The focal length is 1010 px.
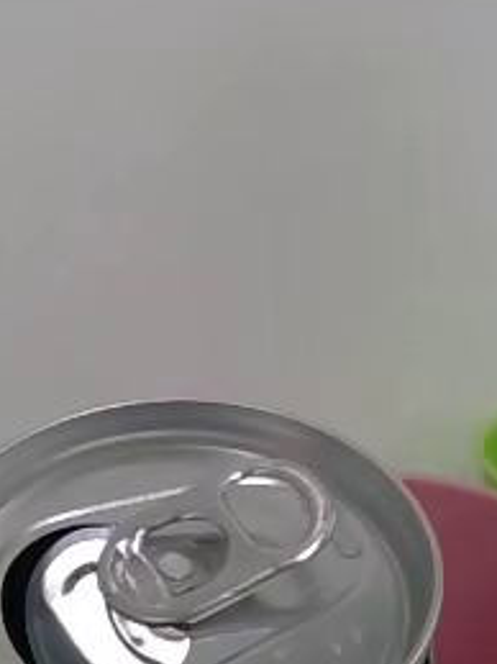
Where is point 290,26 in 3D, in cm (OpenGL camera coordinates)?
(1.8, 13.4, -45.2)

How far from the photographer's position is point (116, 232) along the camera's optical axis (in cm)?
42.8

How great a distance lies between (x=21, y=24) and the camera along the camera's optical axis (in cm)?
39.6

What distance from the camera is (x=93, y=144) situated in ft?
1.37

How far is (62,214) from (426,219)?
0.620ft

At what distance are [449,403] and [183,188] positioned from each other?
0.637 feet

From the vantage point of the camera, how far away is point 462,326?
534 mm

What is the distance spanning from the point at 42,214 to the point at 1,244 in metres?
0.02

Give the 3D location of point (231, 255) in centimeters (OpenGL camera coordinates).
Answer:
(-0.8, 3.4, -45.6)

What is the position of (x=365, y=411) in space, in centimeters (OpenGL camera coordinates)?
(5.8, -4.0, -50.8)

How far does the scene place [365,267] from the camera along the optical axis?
493mm

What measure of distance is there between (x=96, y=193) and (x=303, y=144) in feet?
0.34

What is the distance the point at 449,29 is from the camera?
0.49 m

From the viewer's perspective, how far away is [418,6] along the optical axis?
0.48 meters

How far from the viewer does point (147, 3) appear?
419 mm

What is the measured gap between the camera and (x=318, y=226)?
1.564 feet
